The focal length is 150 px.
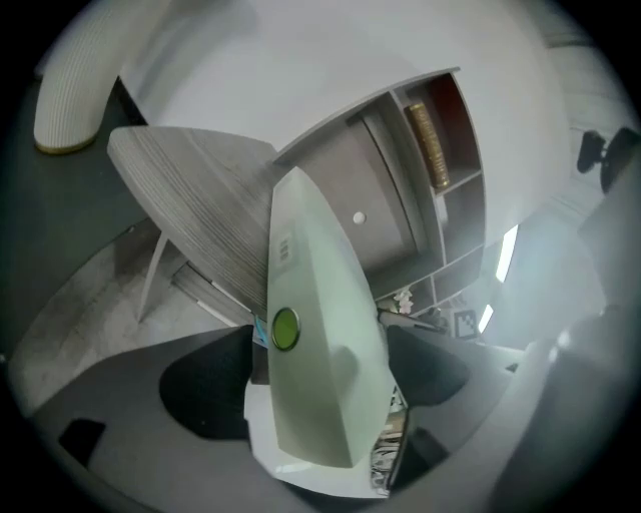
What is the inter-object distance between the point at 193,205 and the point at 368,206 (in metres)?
0.514

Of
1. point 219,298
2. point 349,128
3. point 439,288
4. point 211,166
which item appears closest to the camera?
point 211,166

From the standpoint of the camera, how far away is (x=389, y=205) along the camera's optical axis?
51.0 cm

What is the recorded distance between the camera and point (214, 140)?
15.4cm

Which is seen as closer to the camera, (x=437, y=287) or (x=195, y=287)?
(x=195, y=287)

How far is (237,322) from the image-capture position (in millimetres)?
479

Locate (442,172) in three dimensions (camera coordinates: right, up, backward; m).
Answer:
(0.303, 0.209, -0.296)

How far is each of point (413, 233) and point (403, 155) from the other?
12.15 inches

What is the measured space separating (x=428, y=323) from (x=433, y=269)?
0.420 metres

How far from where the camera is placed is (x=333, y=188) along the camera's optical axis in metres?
0.481

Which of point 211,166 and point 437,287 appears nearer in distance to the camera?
point 211,166

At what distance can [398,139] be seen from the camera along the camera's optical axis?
0.343m

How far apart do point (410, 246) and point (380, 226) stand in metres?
0.184

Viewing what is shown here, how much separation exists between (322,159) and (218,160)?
13.95 inches

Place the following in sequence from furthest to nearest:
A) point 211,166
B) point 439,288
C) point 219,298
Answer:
point 439,288 → point 219,298 → point 211,166

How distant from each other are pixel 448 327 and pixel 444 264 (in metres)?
0.413

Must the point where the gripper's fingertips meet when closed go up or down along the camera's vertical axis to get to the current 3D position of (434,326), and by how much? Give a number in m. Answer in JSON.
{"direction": "down", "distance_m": 0.066}

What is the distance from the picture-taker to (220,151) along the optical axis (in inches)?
6.25

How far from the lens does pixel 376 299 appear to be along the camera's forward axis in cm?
59.9

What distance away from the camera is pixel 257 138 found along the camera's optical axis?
15.40 inches

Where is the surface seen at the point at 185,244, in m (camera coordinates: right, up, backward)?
(-0.095, 0.007, -0.084)

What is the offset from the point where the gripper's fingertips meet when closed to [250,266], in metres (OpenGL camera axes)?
(-0.074, 0.043, -0.021)

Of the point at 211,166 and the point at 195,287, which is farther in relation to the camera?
the point at 195,287

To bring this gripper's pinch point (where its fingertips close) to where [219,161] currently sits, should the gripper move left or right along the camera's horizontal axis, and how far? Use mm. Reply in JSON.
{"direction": "left", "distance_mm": 136}

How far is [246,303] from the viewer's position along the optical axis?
0.374ft

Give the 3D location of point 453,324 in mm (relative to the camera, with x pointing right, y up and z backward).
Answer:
(215, -114, -190)

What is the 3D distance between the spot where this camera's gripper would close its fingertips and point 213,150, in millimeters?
241
